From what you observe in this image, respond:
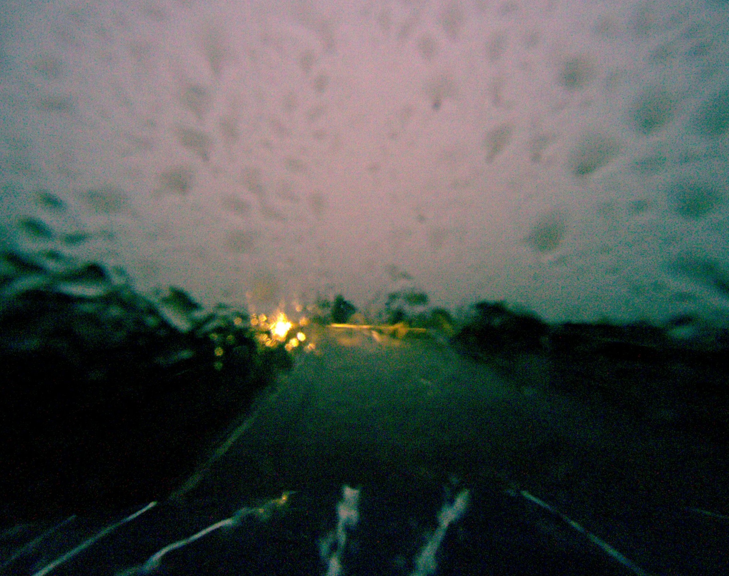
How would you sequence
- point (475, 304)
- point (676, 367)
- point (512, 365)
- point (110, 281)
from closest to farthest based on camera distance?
1. point (676, 367)
2. point (512, 365)
3. point (475, 304)
4. point (110, 281)

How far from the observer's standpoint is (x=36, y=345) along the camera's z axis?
4.10 metres

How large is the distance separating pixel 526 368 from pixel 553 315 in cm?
837

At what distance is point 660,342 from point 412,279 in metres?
8.27

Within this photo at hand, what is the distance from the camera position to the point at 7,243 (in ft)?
80.8

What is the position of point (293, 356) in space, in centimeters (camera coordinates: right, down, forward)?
(-322, 311, 1490)

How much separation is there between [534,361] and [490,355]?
6.10ft

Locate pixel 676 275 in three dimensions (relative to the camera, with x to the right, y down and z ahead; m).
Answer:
(1.82, -0.07, 2.05)

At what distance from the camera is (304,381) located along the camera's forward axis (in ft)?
29.3

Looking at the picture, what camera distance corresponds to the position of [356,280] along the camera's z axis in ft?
9.53

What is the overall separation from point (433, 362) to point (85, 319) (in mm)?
9644

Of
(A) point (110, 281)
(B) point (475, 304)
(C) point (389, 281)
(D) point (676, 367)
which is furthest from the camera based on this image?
(A) point (110, 281)

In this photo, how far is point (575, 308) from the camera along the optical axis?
2687 mm

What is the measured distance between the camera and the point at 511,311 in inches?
1002

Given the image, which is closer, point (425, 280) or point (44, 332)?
point (425, 280)

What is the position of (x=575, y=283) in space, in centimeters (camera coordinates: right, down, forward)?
(153, -3, 251)

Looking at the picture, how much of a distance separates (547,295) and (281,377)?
8.53 metres

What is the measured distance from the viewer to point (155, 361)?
6.51 m

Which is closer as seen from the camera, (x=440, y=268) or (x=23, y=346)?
(x=440, y=268)

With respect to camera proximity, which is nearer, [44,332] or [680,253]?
[680,253]

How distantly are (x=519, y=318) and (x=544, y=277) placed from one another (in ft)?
82.0

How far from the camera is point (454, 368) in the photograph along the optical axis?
10.3 m

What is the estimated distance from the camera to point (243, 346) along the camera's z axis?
1268 cm
